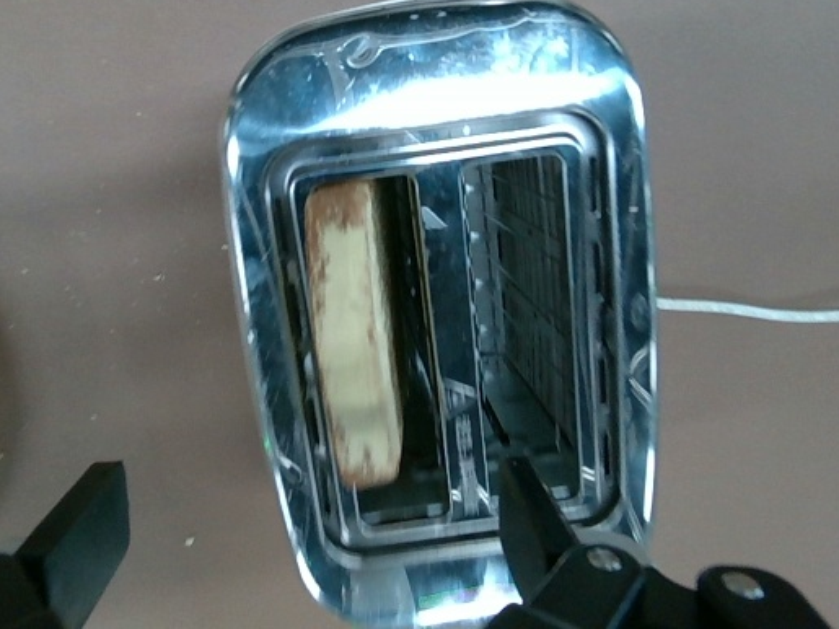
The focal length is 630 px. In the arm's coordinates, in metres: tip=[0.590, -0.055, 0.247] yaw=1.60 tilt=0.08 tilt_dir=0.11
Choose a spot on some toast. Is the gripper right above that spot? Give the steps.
Toast: pixel (355, 329)
Spot straight below the gripper: (322, 369)
Gap right in the image ~ 0.011 m
Gap up in the image ~ 0.014 m
Image right, in the arm's axes = (cos(yaw), sin(yaw)) = (cos(1.60), sin(1.60)) = (-0.029, 1.000)
Image up, in the arm's axes = (-sin(yaw), cos(yaw)) = (-1.000, -0.029)
Move = gap right * image right + gap up * image up = 0.011 * (-0.029, 1.000) + 0.014 * (-1.000, -0.029) = (-0.014, 0.011) m
Goal = tip + move = (0.590, -0.055) + (-0.014, 0.011) = (0.576, -0.044) m
Length of the move = sqrt((-0.014)**2 + 0.011**2) = 0.018 m
Lined up (within 0.02 m)? 0.018 < 0.02, so yes
